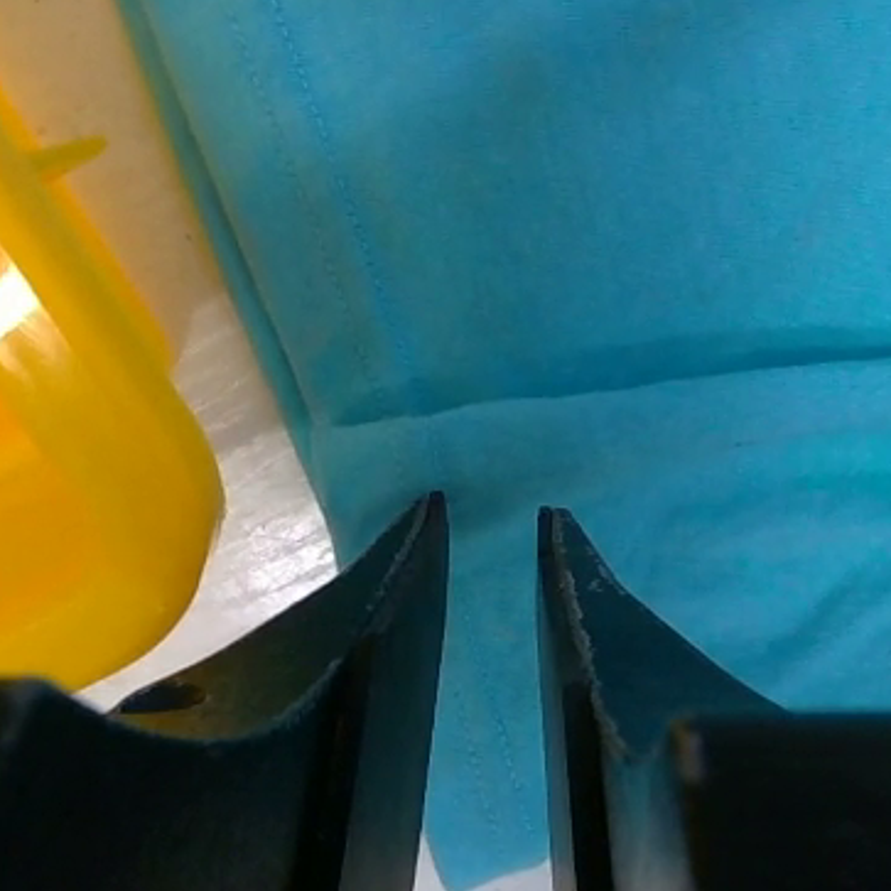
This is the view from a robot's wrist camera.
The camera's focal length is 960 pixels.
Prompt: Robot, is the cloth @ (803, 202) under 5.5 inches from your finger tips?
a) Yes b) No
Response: a) Yes

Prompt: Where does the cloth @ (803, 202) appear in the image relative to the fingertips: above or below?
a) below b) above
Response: b) above

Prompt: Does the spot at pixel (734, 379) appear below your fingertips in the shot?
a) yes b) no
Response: b) no

